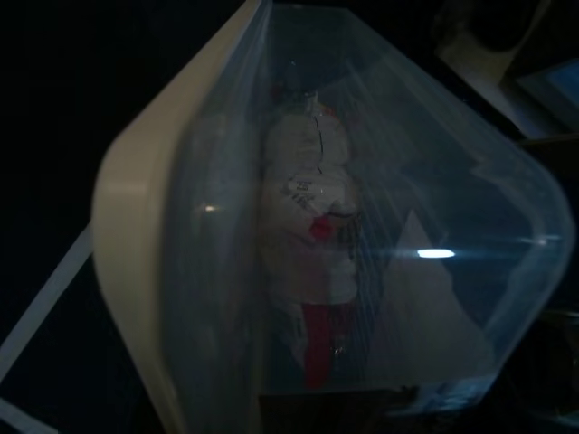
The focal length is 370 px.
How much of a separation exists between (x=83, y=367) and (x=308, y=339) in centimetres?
57.5

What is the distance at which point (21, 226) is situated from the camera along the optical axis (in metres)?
0.53

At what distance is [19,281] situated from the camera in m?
0.54

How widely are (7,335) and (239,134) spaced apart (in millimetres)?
621

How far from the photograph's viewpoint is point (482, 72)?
62.7 cm

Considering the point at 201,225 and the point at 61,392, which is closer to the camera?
the point at 201,225

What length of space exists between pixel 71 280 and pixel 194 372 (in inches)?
22.48

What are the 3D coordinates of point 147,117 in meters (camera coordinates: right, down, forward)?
(-0.028, -0.019, 0.070)

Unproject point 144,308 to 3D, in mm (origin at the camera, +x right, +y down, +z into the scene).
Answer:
(-22, 14, 55)

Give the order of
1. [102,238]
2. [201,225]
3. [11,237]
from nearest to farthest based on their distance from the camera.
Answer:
[102,238] → [201,225] → [11,237]

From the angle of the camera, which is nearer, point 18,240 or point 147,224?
point 147,224

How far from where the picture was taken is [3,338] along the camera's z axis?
53.3 centimetres

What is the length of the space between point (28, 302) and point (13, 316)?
0.03m

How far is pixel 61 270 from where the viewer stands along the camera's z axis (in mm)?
546

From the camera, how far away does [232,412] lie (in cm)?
9.7

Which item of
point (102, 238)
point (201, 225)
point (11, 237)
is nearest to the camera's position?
point (102, 238)

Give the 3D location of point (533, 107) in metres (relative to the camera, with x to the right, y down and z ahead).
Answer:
(0.411, -0.186, 0.623)

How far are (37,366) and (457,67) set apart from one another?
81.6 cm

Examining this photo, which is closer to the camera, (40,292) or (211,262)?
(211,262)

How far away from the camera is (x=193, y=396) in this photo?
0.07 m

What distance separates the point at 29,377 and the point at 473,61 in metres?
0.86

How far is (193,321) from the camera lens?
0.07m

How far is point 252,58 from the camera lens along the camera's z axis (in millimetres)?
139
